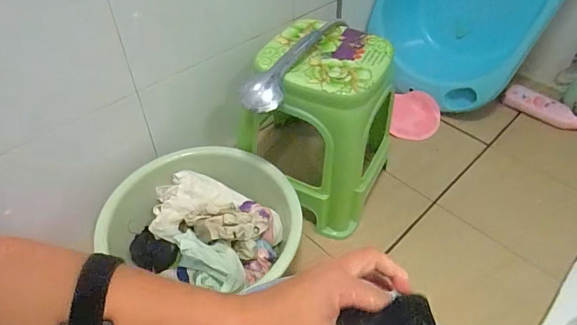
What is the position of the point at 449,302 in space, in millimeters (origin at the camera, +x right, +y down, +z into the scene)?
(312, 272, 774)

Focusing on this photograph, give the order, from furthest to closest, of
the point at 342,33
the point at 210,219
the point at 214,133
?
the point at 214,133
the point at 342,33
the point at 210,219

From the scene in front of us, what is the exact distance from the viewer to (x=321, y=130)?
2.408ft

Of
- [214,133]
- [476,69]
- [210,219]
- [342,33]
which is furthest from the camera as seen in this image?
[476,69]

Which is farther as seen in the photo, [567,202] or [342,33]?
[567,202]

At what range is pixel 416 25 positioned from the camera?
1.203m

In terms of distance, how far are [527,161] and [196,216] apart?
852mm

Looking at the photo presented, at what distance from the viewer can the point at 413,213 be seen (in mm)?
917

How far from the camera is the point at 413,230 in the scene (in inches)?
34.95

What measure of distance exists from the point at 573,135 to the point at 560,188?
8.44 inches

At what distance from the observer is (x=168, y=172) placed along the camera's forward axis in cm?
85.2

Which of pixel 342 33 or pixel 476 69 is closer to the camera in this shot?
pixel 342 33

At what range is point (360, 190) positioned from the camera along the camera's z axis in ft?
2.707

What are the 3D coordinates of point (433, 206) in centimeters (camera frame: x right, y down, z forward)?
(34.2, 10.4, 93.6)

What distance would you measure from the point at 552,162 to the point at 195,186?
0.899 m

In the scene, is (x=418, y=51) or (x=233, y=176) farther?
(x=418, y=51)

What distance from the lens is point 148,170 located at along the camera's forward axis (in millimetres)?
843

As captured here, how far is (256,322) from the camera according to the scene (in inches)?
10.32

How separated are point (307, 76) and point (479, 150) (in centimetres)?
59.6

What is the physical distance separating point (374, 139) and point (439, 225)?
0.243 meters

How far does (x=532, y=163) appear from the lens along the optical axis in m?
1.029

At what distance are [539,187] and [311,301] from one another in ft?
3.080

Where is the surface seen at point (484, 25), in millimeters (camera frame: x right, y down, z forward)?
(558, -389, 1132)
